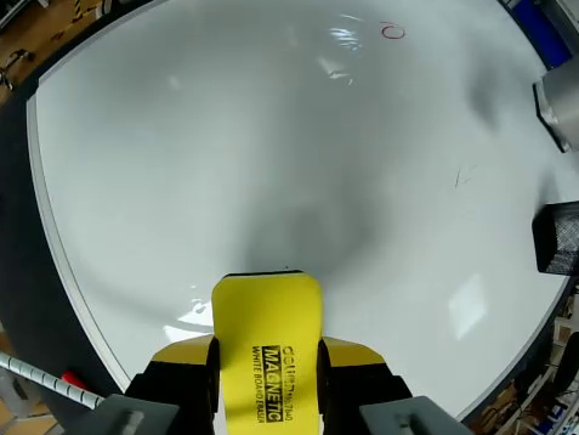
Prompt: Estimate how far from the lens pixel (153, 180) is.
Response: 16.5 cm

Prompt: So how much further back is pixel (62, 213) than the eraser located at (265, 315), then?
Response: 5.4 cm

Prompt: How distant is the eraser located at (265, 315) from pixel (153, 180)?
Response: 12.9 cm

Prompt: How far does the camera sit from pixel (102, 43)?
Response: 16.6 cm

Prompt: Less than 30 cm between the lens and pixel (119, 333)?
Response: Yes

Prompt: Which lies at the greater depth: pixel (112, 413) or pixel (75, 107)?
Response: Pixel (75, 107)

